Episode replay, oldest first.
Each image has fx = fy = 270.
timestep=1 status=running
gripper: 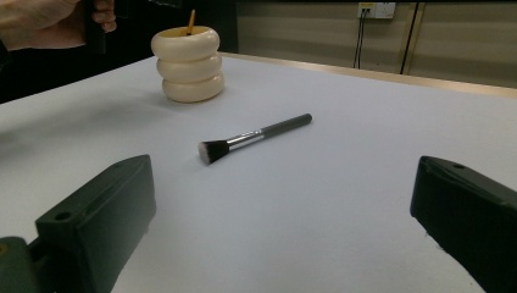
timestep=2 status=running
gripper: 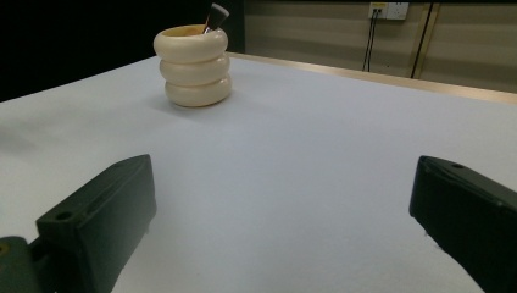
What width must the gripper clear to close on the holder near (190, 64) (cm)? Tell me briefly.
About 9.9 cm across.
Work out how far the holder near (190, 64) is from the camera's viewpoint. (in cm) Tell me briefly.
Maybe 35.0 cm.
